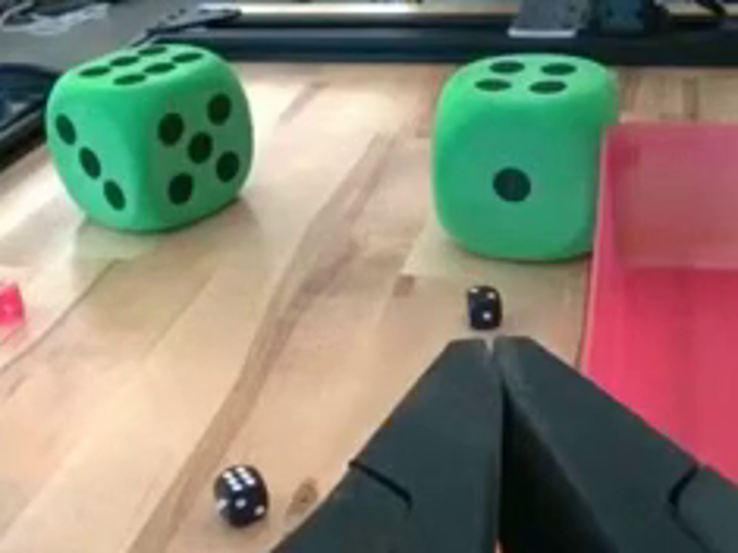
Determine the distance from the spot at (516, 538) to the spot at (328, 183). Measure in cm.
Answer:
49.1
Say the depth of the spot at (265, 224). Measure in cm.
Answer:
53.3
i need the depth for the spot at (328, 183)
Measure in cm.
Answer:
57.3
Compute the depth of the spot at (102, 45) in camera coordinates. Measure in cm.
Answer:
387.4
What's the z-distance of the spot at (516, 538) from the camera, in cm?
Answer:
8.9
Measure how far the spot at (343, 403) and the spot at (265, 224) are from each other. Measure in cm.
Answer:
16.8
Need depth of the spot at (246, 193) from the camera. Measure in cm.
Answer:
57.2
the depth at the spot at (343, 403), in cm?
Answer:
38.9
